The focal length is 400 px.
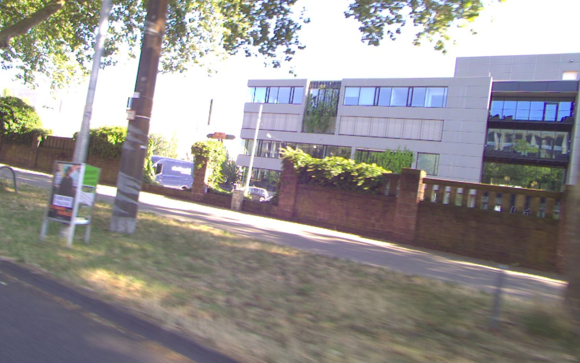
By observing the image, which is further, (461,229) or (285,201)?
(285,201)

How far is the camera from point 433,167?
4712cm

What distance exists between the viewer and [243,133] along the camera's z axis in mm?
59325

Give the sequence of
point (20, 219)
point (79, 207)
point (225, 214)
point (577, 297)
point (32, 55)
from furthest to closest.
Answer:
point (32, 55) > point (225, 214) > point (20, 219) > point (79, 207) > point (577, 297)

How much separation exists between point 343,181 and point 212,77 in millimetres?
7920

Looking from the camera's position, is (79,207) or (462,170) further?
(462,170)

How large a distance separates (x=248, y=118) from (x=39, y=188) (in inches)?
1818

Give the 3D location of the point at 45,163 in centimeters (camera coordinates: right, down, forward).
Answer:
(-1543, -107, 2462)

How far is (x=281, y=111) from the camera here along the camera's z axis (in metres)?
56.7

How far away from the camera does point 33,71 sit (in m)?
25.1

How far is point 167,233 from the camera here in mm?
8697

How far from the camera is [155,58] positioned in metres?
8.33

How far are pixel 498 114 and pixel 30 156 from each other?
46.0 metres

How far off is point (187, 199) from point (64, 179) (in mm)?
12975

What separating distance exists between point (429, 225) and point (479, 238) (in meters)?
1.54

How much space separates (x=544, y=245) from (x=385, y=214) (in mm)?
4747

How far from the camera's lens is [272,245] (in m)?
9.39

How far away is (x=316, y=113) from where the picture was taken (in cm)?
5416

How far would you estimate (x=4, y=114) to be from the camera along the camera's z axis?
27.3 m

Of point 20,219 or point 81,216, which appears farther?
point 20,219

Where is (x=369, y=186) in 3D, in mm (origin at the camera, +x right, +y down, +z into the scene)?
(2871, 164, 14905)

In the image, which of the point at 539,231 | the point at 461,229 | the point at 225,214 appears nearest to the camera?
the point at 539,231

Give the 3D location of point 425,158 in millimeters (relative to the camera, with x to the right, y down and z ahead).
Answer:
(15592, -2508, 47710)
